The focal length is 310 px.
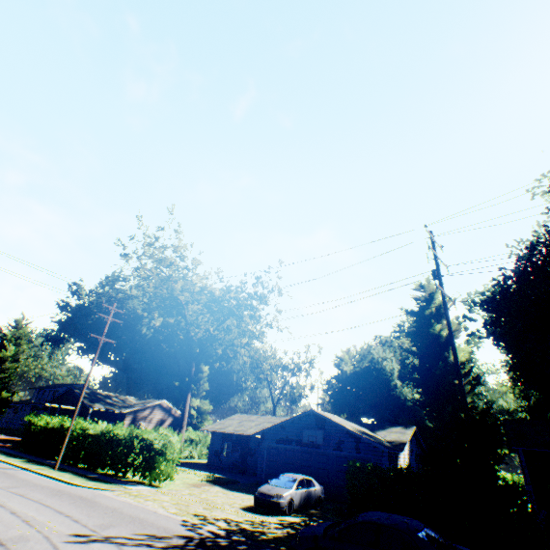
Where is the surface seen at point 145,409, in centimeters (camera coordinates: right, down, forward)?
(-1794, 1858, 4246)

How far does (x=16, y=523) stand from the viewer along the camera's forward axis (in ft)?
33.8

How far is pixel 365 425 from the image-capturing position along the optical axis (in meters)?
31.7

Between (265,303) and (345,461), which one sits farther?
(265,303)

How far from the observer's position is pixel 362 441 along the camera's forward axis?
23.0 meters

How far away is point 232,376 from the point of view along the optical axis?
2869 inches

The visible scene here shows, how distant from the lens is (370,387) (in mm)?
52632

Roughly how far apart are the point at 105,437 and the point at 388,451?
67.2 ft

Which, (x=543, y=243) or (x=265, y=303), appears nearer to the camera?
(x=543, y=243)

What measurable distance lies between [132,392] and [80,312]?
2279 cm

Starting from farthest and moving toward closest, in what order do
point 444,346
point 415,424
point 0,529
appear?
point 444,346, point 415,424, point 0,529

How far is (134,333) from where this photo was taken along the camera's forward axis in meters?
63.9

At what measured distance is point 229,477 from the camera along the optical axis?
90.8 feet

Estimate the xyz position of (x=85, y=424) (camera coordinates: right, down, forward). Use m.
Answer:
(-15.25, 11.99, 24.62)

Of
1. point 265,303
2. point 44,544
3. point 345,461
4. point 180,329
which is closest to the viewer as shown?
point 44,544

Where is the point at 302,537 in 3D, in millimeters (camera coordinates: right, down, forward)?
(792, 7801, 9415)

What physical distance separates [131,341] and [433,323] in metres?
55.2

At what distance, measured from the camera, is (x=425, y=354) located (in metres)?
39.4

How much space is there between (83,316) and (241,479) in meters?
60.5

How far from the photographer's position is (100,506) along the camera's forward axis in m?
13.6

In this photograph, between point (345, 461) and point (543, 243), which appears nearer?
point (345, 461)

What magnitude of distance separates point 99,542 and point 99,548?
20.6 inches

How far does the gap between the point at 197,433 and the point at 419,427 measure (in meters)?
27.5
